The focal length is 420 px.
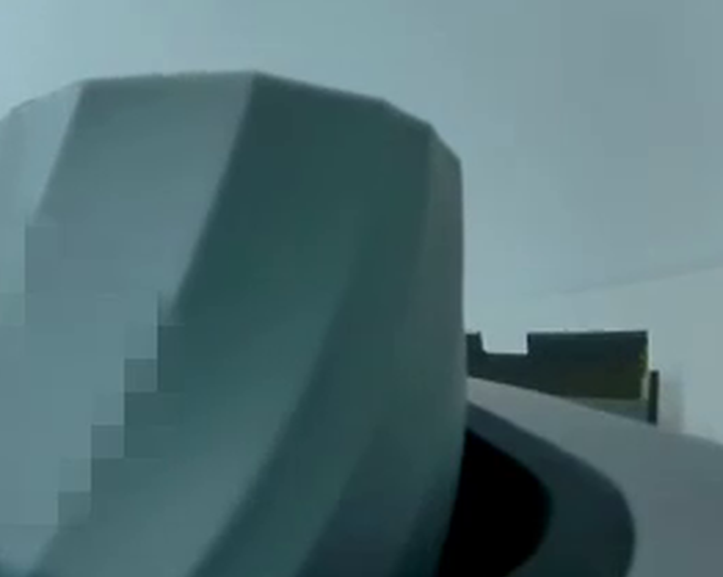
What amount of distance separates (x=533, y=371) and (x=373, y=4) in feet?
1.24

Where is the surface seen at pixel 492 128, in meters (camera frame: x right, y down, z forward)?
(0.139, -0.151, 0.415)

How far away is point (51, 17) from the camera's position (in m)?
0.58

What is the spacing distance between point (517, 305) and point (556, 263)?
5.9 cm

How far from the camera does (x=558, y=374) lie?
28.2cm

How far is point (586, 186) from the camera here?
405 millimetres

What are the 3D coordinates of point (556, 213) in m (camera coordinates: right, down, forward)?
(0.196, -0.064, 0.428)

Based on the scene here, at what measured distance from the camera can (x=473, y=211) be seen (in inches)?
18.20

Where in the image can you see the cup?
[222, 379]

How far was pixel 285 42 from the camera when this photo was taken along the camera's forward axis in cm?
44.7

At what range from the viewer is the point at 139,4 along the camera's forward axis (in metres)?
0.49

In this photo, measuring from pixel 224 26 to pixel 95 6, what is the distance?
0.34m

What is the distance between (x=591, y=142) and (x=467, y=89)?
13.0cm

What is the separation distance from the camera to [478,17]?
0.37 metres

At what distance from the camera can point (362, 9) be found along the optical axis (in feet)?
1.31
